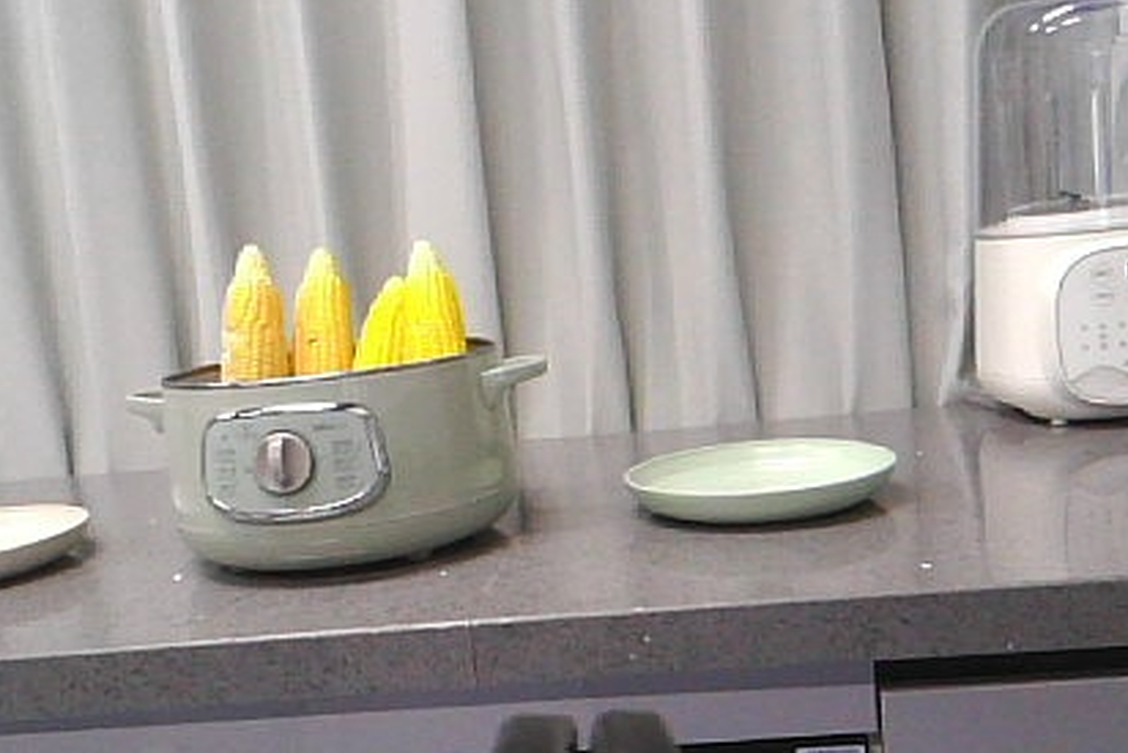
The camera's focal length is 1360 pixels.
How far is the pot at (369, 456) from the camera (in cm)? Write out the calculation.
Actual size ≈ 23.5 cm
Edge pixels: (170, 475), (513, 443)
Apparent size = √((513 − 170)² + (475 − 443)²) = 344 px
Depth = focal length × actual size / apparent size = 1360 × 23.5 / 344 = 92.9 cm
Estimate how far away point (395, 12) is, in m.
1.318
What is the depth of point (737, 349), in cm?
136.1
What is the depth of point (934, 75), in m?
1.297
